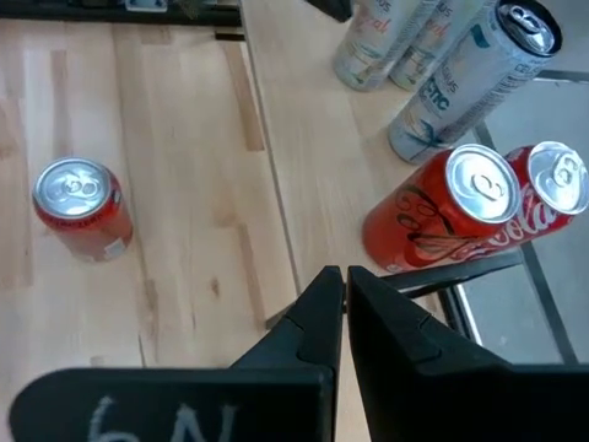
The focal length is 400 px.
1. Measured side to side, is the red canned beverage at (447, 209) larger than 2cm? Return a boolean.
True
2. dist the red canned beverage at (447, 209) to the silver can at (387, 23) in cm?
Approximately 17.9cm.
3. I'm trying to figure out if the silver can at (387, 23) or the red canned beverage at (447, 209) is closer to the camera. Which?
The red canned beverage.
